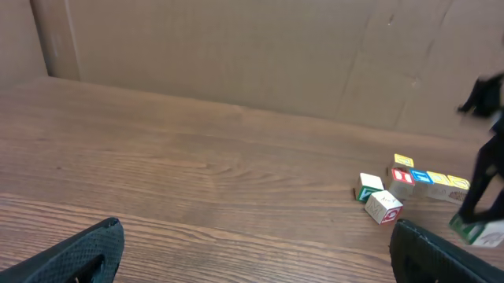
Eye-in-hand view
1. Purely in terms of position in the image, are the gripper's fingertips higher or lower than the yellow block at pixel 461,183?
lower
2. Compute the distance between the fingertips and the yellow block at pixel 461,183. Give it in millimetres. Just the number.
445
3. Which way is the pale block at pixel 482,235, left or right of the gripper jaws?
right
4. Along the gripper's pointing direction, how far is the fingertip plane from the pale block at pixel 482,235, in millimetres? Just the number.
117
